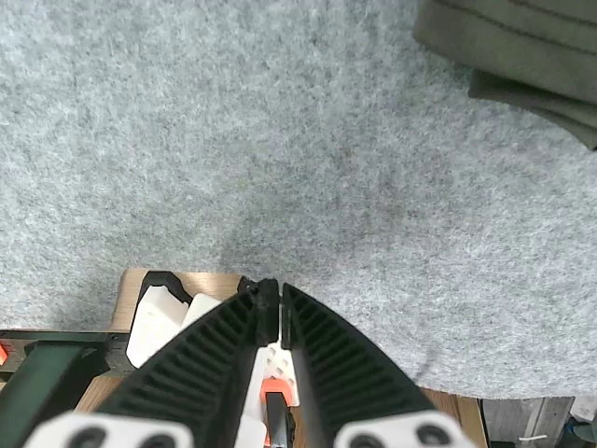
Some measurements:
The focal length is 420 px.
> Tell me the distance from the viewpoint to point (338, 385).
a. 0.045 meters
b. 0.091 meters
b.
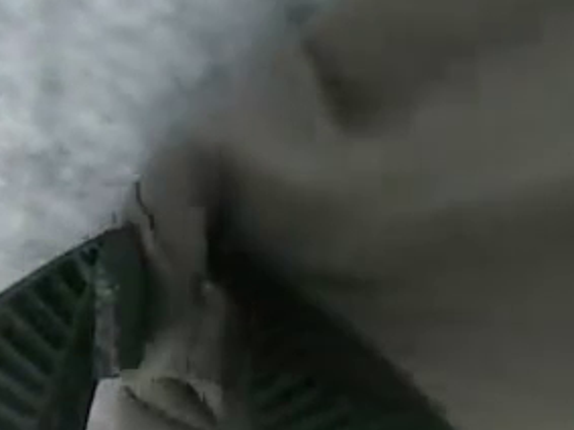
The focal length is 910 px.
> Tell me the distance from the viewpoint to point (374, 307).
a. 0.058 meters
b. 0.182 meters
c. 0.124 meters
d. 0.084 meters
c.
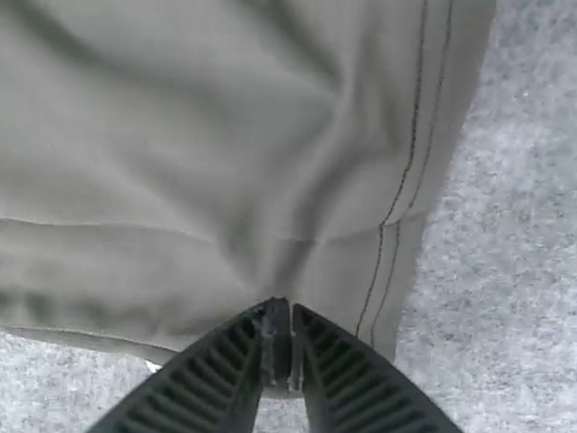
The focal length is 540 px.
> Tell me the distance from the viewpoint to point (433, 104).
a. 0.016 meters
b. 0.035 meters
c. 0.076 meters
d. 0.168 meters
d.
